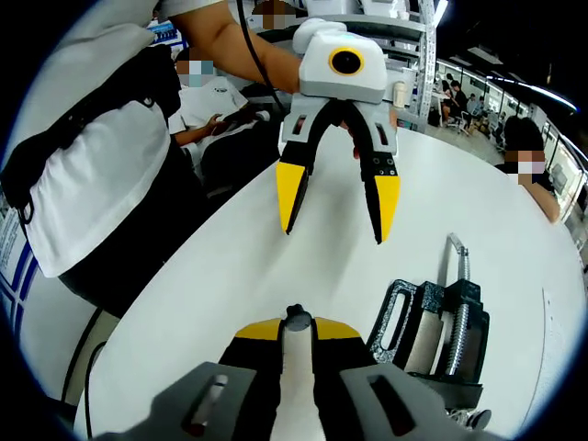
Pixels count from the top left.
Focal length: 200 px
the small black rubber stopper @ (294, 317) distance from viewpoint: 11.9 cm
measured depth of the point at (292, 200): 12.9 cm
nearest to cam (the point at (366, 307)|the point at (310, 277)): The point at (366, 307)
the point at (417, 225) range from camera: 21.5 cm
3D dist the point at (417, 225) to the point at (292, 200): 18.0 cm
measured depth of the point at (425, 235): 20.4 cm
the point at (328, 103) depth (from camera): 15.1 cm
